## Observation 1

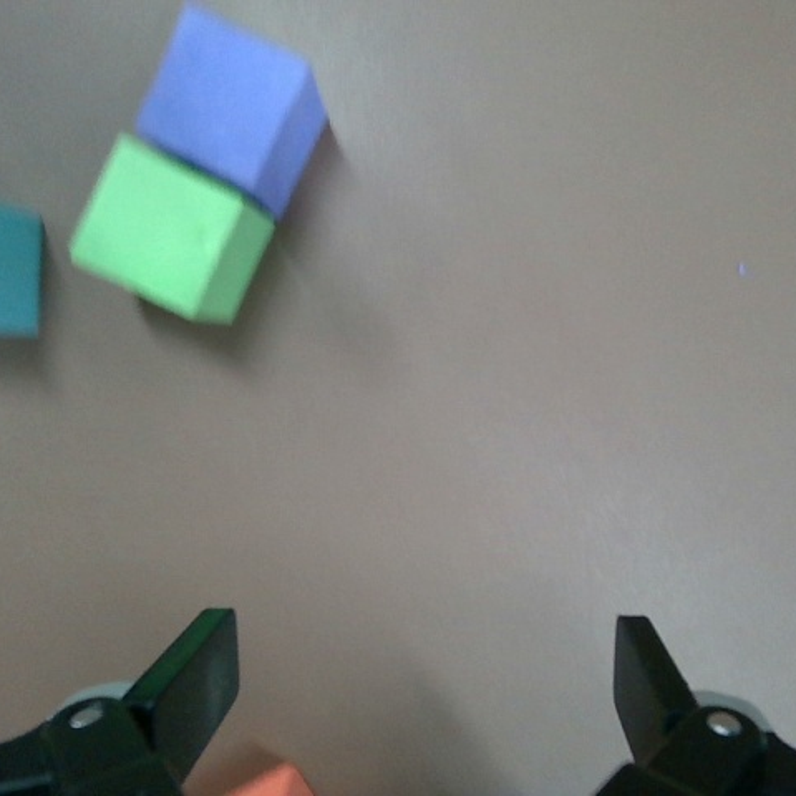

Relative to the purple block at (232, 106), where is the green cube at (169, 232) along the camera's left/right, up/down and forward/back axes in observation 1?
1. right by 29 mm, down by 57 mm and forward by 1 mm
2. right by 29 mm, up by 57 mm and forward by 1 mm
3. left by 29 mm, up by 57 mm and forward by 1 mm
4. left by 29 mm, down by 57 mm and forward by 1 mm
4.
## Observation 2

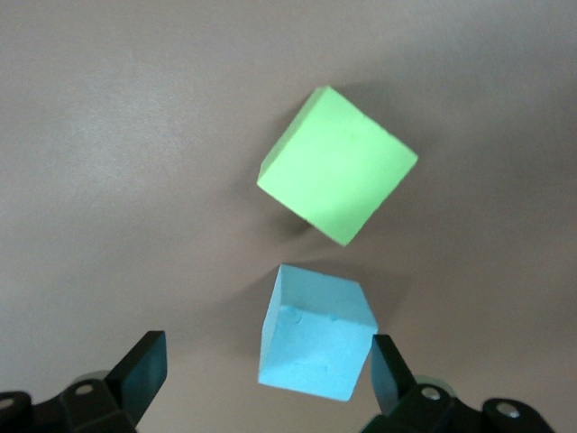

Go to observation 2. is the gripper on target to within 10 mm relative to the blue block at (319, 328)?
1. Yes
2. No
2.
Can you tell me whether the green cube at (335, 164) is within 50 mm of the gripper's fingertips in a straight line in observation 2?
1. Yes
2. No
2.
